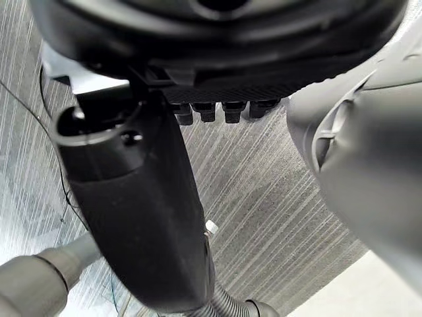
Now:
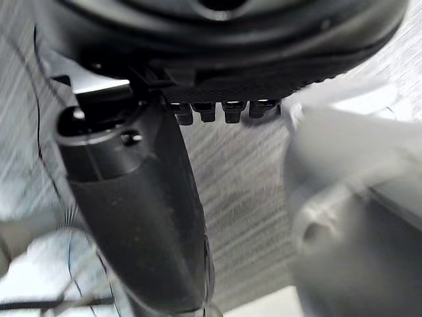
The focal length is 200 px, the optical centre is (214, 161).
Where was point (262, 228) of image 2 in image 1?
[293, 218]
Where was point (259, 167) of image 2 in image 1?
[273, 159]
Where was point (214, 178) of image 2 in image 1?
[233, 181]
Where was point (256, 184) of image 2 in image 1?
[275, 176]
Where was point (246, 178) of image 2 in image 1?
[264, 173]
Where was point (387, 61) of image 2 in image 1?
hidden
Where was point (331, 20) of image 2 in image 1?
on the gripper
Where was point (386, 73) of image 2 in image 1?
hidden
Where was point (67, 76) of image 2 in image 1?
on the gripper
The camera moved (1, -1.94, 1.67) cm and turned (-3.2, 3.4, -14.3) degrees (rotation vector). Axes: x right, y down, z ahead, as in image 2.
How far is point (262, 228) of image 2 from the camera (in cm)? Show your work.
Same point in image 1: (293, 218)
Lens distortion: small
With the camera's turn undone = (293, 218) rotated by (3.2, -3.4, 14.3) degrees = (264, 221)
Shift in y = 221 - 228 = -7 px, too small to triangulate
Depth ≈ 68.4 cm
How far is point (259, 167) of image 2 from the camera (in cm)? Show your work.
Same point in image 1: (273, 159)
Lens distortion: small
With the camera's turn undone = (273, 159) rotated by (3.2, -3.4, 14.3) degrees = (260, 161)
Shift in y = 161 - 167 = -6 px, too small to triangulate
Depth ≈ 62.3 cm
